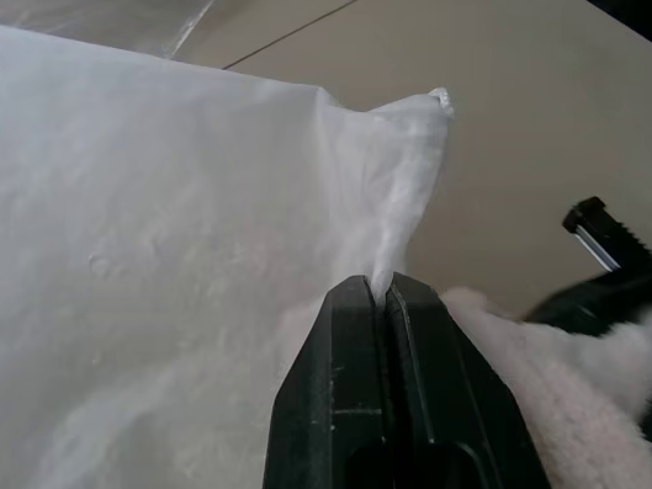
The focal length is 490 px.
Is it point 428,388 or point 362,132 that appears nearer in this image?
point 428,388

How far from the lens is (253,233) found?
0.400ft

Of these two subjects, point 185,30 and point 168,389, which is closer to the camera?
point 168,389

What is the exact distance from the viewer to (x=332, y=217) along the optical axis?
115 millimetres

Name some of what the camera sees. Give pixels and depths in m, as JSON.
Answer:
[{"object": "drawstring bag", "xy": [121, 274], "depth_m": 0.106}]

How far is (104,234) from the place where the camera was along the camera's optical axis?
11.1cm

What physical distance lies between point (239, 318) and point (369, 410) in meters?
0.055

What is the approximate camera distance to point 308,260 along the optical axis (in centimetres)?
11.9

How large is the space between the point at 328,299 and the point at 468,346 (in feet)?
0.078

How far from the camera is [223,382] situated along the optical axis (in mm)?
97

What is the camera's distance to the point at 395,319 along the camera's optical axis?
3.01 inches

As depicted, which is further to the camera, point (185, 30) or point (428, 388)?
point (185, 30)

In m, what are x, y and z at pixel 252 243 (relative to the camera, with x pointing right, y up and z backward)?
(-0.018, 0.000, -0.120)

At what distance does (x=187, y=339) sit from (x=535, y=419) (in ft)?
0.222

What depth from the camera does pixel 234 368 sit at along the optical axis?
3.91 inches

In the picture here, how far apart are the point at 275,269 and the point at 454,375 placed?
6.2 centimetres

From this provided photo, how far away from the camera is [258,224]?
0.124m

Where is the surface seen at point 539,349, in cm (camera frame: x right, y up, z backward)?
(3.7, -1.8, -8.3)
